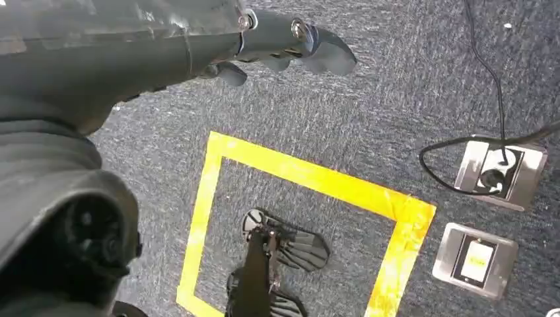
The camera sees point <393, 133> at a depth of 24 inches.
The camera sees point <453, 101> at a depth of 22 inches.
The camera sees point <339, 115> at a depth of 26 inches.
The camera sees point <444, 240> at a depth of 22 inches.
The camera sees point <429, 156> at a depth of 23 inches.
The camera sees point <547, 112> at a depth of 19 inches.
